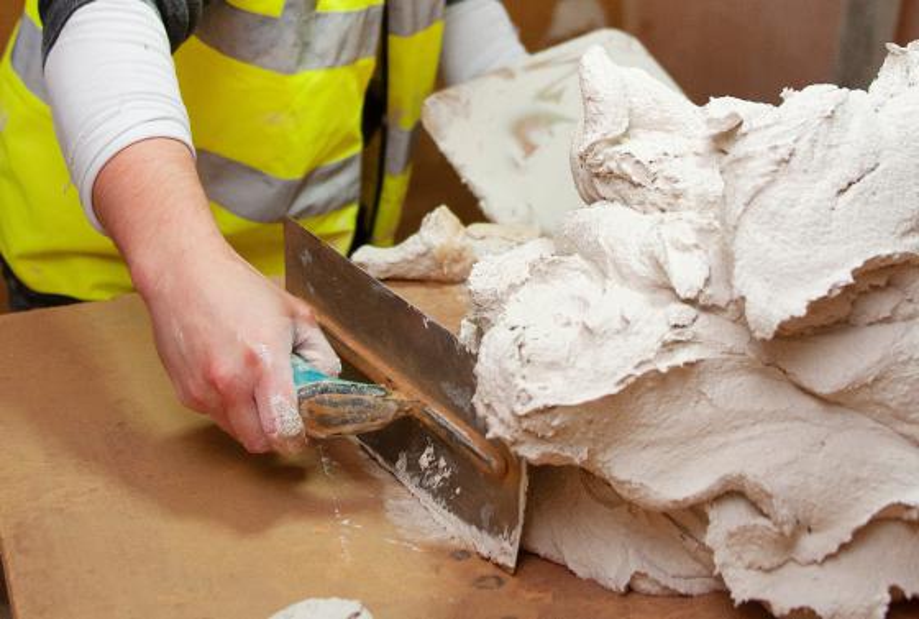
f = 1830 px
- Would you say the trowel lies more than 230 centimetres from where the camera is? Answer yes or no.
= no
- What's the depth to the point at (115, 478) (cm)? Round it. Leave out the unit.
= 121
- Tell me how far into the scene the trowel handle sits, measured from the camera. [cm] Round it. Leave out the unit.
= 116
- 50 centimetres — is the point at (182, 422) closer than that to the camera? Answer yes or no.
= no
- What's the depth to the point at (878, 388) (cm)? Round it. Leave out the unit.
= 107
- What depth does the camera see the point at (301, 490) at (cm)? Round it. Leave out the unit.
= 121
